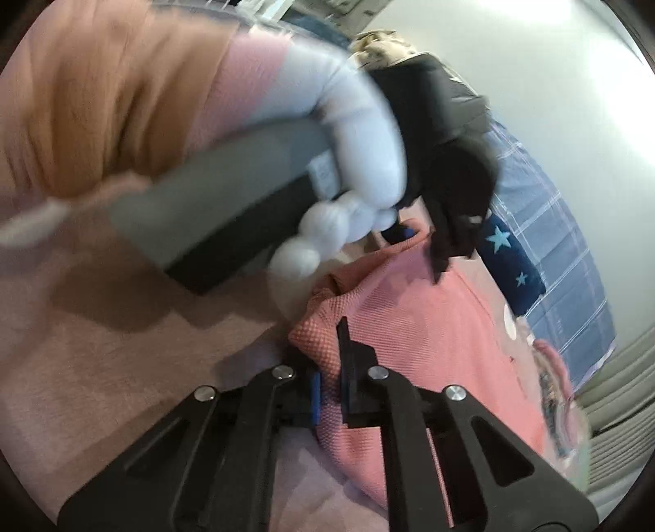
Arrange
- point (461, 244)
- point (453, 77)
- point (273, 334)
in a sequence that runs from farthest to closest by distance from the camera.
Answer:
point (453, 77) → point (461, 244) → point (273, 334)

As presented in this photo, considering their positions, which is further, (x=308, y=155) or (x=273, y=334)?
(x=273, y=334)

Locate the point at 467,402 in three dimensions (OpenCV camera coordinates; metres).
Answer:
(0.044, 0.045, 0.060)

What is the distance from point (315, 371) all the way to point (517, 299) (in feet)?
1.46

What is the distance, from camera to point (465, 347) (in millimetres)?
182

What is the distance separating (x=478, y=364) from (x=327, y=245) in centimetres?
19.7

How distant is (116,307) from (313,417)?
0.08 metres

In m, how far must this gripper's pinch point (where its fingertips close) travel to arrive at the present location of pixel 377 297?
0.04

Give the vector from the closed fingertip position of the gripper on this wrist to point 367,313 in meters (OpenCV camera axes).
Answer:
(0.021, -0.006, 0.007)

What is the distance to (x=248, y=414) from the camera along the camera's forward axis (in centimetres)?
5.9

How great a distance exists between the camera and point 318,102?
0.07 metres

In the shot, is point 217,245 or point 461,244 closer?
point 217,245

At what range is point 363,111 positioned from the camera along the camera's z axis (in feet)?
0.24

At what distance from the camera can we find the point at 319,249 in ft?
0.28

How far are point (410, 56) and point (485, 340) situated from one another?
1401 mm

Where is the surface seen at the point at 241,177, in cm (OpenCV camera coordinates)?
(-2.3, -2.1, 6.1)

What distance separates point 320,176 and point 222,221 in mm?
35

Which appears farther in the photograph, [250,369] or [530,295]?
[530,295]

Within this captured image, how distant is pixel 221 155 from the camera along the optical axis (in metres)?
0.06

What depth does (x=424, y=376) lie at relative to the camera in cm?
13.4

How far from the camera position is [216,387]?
7.9 cm

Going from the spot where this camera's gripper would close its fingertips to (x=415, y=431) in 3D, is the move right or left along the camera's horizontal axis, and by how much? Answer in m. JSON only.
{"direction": "right", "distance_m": 0.022}

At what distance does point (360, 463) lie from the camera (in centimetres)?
8.0

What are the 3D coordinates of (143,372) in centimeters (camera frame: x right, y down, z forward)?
(-6.5, 4.0, 6.3)

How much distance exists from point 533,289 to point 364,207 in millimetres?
440

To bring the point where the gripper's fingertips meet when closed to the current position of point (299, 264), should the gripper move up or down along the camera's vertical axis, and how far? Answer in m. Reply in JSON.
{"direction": "up", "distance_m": 0.034}

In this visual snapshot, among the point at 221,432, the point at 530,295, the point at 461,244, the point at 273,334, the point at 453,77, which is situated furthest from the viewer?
the point at 453,77
